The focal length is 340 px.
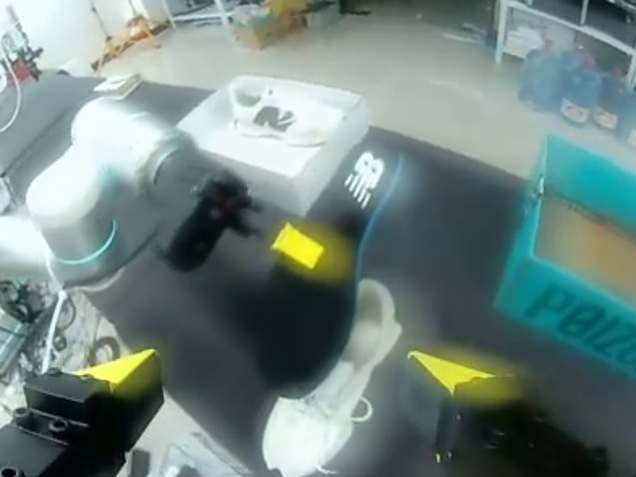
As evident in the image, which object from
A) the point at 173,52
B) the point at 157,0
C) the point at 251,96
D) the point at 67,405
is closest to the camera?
the point at 67,405

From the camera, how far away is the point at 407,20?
291.7 centimetres

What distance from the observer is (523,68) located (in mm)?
1791

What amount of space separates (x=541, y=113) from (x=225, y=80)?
98.80 inches

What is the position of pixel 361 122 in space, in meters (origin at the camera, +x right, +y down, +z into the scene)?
(0.100, -0.257, 0.725)

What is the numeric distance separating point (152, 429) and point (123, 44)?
4.851 meters

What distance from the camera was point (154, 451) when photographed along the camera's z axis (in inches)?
40.75

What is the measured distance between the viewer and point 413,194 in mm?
640

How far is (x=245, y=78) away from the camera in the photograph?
0.802 m

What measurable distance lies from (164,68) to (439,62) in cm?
275.7

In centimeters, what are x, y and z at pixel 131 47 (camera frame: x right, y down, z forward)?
(-266.2, -281.4, 389.0)

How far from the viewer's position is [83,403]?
0.058 m

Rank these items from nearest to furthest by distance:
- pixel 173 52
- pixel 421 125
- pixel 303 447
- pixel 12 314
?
pixel 303 447, pixel 12 314, pixel 421 125, pixel 173 52

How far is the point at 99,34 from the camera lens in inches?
129.62

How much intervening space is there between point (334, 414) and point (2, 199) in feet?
11.360

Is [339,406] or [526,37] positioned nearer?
[339,406]

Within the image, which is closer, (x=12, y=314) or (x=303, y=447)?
(x=303, y=447)

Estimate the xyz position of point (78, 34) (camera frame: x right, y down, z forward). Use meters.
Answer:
(-3.036, -2.669, 3.025)

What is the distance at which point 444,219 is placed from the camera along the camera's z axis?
599 mm

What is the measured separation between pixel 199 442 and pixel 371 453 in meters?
0.934

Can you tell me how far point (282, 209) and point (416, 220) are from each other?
257mm

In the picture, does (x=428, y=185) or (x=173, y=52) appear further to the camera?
(x=173, y=52)

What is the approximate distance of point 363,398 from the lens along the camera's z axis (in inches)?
17.09
